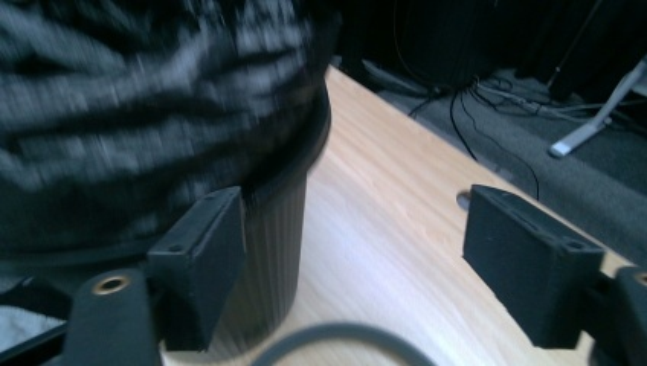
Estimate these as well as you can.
[INFO] viewer distance to the spot at (559, 305): 7 cm
[INFO] viewer distance to the spot at (382, 154): 59 cm
[INFO] viewer distance to the spot at (440, 348): 37 cm
[INFO] viewer distance to the spot at (344, 220): 49 cm
[INFO] viewer distance to the spot at (441, 249): 46 cm
